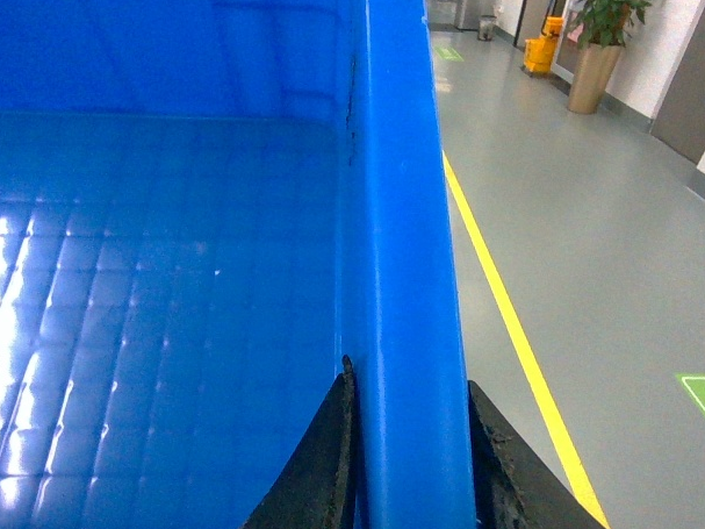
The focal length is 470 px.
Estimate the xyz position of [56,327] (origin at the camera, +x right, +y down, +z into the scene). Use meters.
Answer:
(-0.146, 0.031, 0.230)

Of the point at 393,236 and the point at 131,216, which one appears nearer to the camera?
the point at 393,236

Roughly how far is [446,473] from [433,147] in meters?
0.06

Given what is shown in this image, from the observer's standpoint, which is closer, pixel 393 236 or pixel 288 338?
pixel 393 236

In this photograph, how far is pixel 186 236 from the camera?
250 millimetres

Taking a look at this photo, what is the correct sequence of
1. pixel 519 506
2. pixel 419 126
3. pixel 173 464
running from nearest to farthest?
pixel 519 506 → pixel 419 126 → pixel 173 464

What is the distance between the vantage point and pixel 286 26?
0.821 feet

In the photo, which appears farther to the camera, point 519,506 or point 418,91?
point 418,91

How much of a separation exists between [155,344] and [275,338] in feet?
0.19

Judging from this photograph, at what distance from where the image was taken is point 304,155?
0.27 meters

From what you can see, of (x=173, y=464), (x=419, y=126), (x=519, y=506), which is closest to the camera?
(x=519, y=506)

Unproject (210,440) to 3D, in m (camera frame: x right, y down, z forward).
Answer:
(-0.064, 0.079, 0.208)

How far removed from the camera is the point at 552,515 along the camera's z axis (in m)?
0.06

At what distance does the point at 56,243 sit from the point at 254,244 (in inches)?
4.18

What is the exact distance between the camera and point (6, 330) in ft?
0.76

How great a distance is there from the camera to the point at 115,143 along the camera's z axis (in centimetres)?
27.9

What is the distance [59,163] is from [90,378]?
135 millimetres

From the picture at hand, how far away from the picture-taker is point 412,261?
8.2cm

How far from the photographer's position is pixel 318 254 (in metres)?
0.26

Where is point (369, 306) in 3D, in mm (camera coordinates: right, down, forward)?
(3, 7, 82)

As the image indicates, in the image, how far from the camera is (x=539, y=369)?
155.1 cm

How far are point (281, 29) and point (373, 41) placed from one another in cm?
16.9

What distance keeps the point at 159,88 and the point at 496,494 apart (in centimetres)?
26.7
